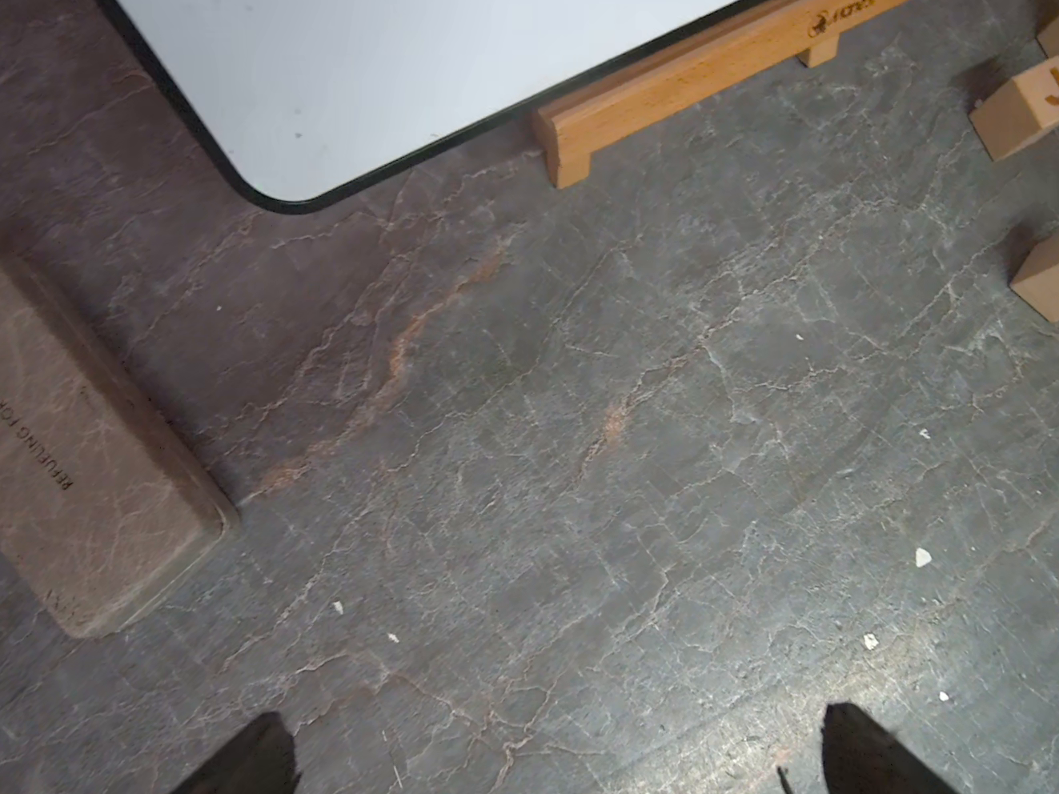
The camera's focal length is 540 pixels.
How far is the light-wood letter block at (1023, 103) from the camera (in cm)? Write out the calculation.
Physical span ~ 3.2 cm
Edges: (1010, 79), (1042, 136)
Span in the image = sqrt((1042 - 1010)**2 + (136 - 79)**2) = 65 px
Distance = focal length * physical span / span in the image = 540 * 3.2 / 65 = 26.6 cm
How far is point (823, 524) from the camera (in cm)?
27.2
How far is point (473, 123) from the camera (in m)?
0.228
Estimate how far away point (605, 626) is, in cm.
26.0
